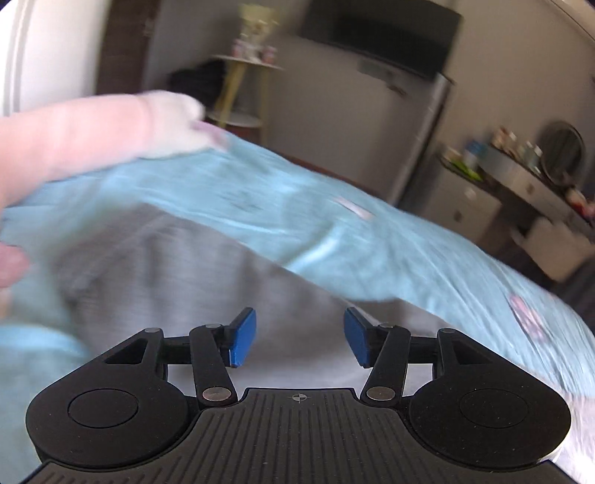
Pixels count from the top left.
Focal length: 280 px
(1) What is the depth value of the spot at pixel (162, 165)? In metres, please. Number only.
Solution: 0.477
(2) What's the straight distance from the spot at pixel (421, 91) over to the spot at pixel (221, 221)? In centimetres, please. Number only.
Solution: 171.6
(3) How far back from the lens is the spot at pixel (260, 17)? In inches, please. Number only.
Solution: 52.5
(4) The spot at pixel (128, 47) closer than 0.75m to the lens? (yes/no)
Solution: No
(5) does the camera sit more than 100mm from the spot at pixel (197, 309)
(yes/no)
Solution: Yes
